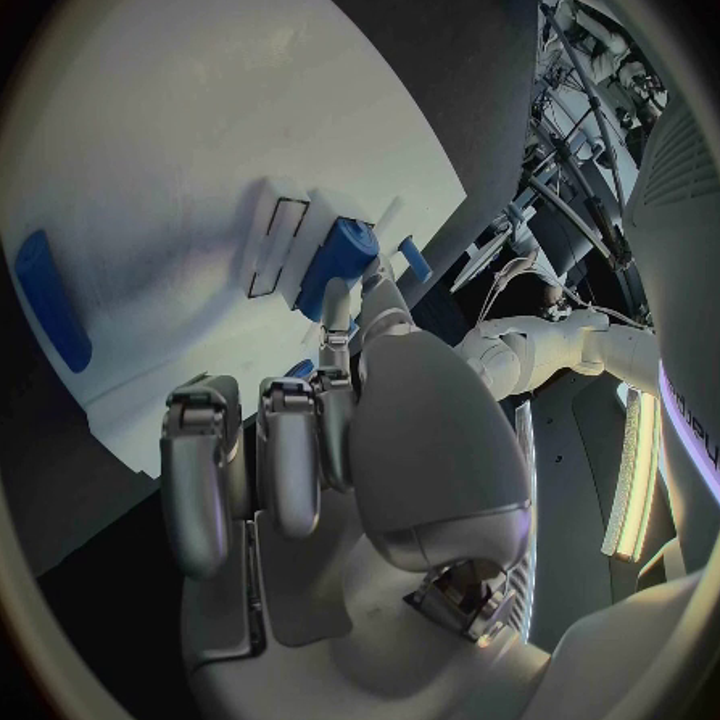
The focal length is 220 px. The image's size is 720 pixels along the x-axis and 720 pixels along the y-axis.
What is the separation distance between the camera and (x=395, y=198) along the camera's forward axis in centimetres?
16.0

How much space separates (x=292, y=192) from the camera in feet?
0.286

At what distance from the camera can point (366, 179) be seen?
0.405 feet

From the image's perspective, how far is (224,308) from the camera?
125 millimetres

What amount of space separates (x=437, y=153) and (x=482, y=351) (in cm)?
24.9

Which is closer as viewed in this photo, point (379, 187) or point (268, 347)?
point (379, 187)

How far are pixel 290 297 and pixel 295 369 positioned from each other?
185 mm

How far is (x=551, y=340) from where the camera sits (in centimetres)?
30.5

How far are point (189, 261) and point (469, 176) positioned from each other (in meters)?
0.294

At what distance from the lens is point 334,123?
79 mm

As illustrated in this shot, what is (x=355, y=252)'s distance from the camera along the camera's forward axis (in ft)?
0.385

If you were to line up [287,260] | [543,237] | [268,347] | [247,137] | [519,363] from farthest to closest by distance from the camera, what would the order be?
[543,237] → [519,363] → [268,347] → [287,260] → [247,137]

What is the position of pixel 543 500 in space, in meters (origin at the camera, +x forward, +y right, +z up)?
(1.398, 1.665, -1.031)

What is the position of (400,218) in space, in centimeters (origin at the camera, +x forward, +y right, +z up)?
(18.8, 3.8, 10.8)

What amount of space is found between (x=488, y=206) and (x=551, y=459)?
2.272m

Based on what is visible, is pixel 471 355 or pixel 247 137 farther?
pixel 471 355

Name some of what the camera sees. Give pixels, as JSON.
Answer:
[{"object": "board", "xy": [177, 165]}]

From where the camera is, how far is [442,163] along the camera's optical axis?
160 millimetres
